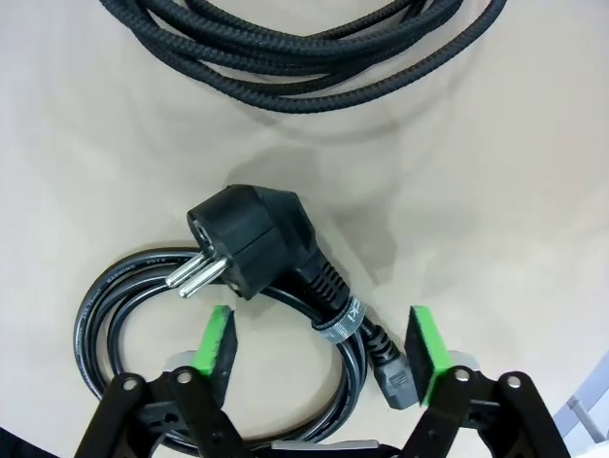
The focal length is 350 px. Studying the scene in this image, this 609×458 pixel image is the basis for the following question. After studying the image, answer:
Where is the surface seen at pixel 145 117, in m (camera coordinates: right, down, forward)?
(-0.061, -0.043, 0.121)

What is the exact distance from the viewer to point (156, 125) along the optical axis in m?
0.12

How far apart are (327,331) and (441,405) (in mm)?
66

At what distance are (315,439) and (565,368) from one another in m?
0.20

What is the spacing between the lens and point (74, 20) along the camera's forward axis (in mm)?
101

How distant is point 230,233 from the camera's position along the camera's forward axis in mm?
110

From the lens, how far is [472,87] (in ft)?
0.41

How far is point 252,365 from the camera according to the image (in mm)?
170

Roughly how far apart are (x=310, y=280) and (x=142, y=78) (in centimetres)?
10.1

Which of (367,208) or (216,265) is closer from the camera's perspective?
(216,265)

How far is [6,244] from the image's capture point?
134mm

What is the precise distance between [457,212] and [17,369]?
28.3 cm

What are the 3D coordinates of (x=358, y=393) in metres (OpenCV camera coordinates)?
(0.028, 0.086, 0.169)

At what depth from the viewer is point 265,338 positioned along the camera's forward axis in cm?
16.4

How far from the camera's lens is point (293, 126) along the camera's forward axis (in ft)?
0.42

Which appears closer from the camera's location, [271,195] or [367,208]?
[271,195]

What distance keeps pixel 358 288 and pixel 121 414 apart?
0.11 m

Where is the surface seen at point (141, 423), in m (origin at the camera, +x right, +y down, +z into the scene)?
(-0.048, 0.056, 0.083)

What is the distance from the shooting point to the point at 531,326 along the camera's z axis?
179 mm

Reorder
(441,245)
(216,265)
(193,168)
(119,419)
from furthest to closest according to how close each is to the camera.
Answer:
(441,245) > (193,168) > (216,265) > (119,419)

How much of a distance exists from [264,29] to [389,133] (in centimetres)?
6.1

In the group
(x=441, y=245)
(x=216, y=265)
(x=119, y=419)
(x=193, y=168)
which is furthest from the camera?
(x=441, y=245)

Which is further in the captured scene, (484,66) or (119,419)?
(484,66)
